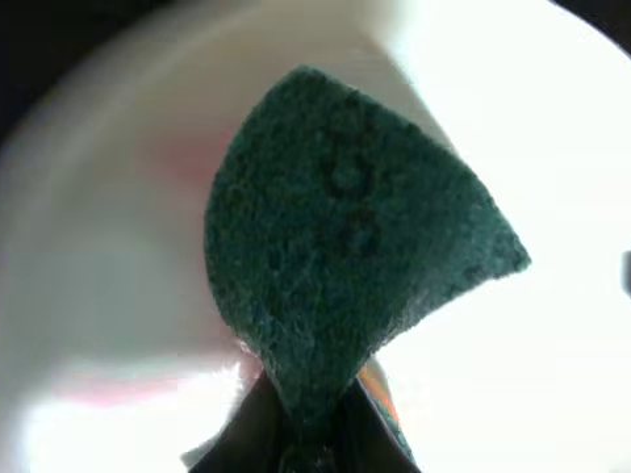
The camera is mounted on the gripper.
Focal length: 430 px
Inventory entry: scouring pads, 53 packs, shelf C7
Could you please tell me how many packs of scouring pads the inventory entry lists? 53 packs
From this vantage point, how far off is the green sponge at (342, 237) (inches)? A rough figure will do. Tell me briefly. About 3 inches from the camera.
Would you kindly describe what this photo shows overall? A dark green, rough-textured piece of material, like a scouring sponge or cloth, is pinched at the bottom of the view and fans out above. Behind it is a blurry, white, rounded surface that looks like a plate, with faint pink marks on it. The upper corners of the photo are dark.
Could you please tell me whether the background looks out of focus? Yes, it's blurry.
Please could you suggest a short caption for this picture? Green scrubbing material over a white plate
